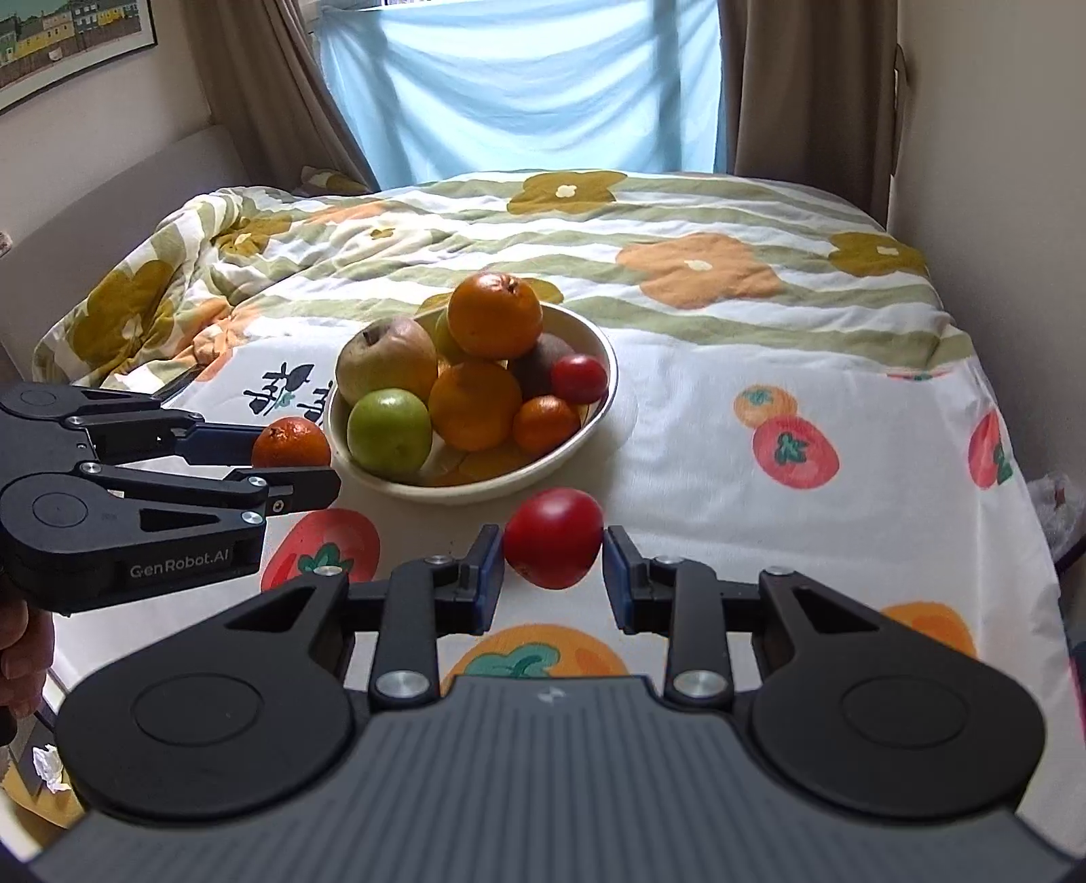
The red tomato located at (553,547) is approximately 2.8 cm in width.
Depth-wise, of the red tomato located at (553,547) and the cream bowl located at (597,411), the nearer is the red tomato.
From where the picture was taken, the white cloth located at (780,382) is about 34.9 cm away.
